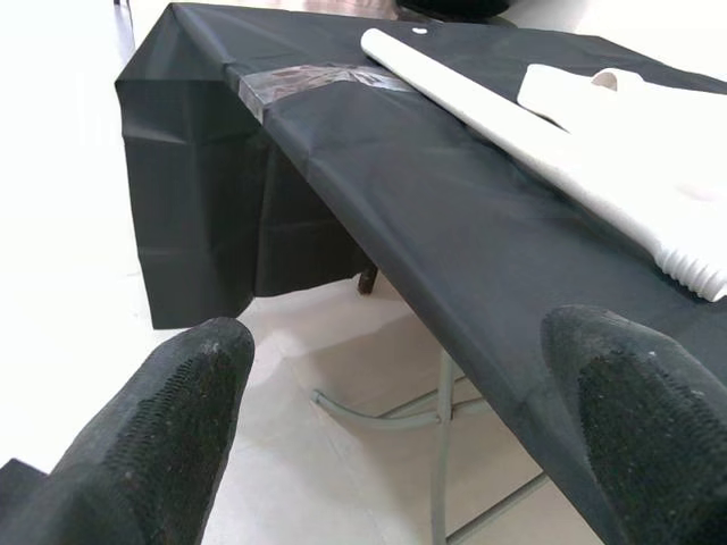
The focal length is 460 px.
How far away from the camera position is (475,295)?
0.783 feet

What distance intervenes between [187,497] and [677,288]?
11.59 inches

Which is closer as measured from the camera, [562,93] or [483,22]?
[562,93]

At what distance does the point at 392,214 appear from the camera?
0.919 ft

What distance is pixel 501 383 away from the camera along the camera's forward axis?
199 mm

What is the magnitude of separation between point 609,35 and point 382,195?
2.866 feet

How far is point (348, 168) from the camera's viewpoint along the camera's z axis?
310 mm

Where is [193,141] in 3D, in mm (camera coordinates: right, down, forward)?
(-227, -172, 599)

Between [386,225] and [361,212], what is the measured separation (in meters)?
0.017

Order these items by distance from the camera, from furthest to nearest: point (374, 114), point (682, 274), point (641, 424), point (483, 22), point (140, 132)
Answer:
point (483, 22), point (140, 132), point (374, 114), point (682, 274), point (641, 424)

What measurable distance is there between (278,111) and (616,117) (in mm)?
285

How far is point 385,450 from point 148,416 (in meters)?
0.880

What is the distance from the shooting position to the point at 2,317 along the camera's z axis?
950 mm

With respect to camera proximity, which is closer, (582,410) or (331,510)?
(582,410)

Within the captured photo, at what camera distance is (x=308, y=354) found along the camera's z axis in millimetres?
1015

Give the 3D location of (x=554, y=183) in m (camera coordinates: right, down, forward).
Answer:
(0.133, -0.064, 0.328)

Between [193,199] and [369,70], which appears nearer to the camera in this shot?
[369,70]

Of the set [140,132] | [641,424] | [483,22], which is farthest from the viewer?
[483,22]

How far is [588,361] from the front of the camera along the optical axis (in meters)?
0.082

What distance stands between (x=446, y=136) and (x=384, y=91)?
87 millimetres

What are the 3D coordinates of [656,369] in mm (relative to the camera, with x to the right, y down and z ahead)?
(44, 15, 70)

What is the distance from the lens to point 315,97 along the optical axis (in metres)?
0.388

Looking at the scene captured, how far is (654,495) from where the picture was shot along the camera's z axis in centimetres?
6.6
